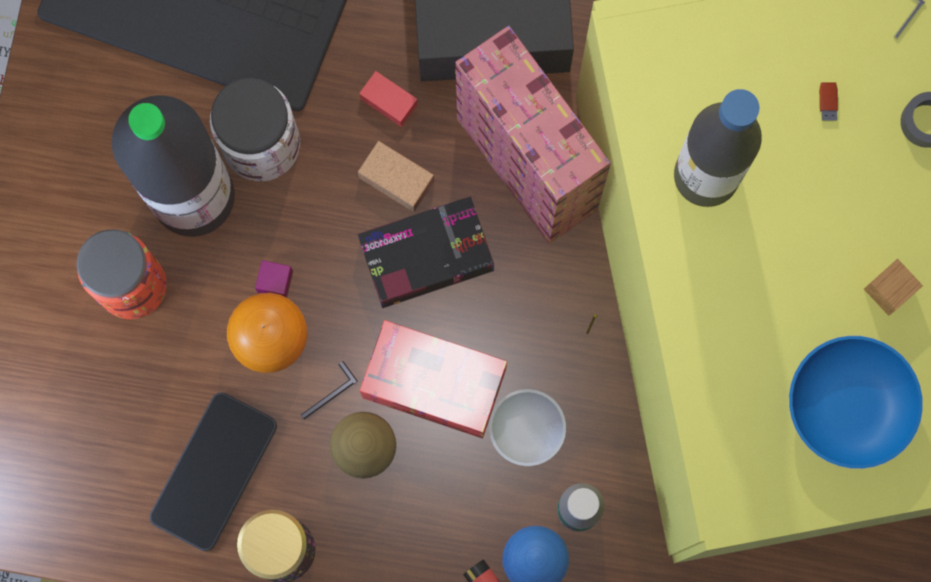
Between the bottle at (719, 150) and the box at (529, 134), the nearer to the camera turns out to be the bottle.
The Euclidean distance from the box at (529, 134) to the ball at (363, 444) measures 1ft.
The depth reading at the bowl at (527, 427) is 7ft.
